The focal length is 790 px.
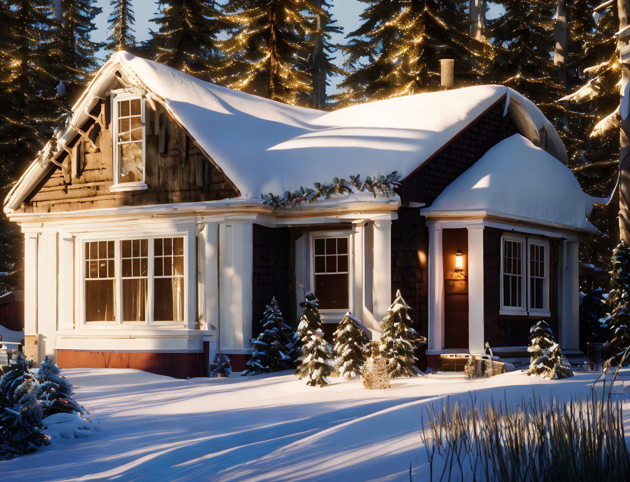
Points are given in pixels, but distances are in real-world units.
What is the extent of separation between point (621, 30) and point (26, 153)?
2152 centimetres

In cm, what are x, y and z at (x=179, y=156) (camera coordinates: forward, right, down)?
(1588, -272, -169)

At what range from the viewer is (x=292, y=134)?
59.3 ft

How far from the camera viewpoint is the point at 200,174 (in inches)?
609

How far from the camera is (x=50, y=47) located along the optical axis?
110 feet

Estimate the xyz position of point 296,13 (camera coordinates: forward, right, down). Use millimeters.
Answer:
(29250, -674, -8397)

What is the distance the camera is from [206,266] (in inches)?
598

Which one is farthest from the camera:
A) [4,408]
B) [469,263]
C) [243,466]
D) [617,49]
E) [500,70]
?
[500,70]

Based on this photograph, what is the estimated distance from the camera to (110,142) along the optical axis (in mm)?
16828

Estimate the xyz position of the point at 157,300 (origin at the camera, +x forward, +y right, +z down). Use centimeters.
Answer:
(1578, -313, 118)

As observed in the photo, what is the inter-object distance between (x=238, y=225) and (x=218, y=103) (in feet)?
12.4

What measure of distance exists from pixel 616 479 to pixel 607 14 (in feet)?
79.8

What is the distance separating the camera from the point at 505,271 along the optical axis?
15.8 meters

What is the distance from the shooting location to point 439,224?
593 inches

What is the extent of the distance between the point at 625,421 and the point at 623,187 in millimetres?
12070

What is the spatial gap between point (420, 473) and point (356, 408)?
12.0ft

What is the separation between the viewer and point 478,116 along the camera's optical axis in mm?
16688

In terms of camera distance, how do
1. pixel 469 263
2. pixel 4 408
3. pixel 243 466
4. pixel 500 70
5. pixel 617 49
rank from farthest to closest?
pixel 500 70
pixel 617 49
pixel 469 263
pixel 4 408
pixel 243 466

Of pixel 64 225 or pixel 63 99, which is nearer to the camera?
pixel 64 225

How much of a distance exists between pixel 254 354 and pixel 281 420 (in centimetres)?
517

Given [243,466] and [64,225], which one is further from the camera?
[64,225]

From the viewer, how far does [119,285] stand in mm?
16078

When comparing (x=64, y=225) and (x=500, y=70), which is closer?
(x=64, y=225)
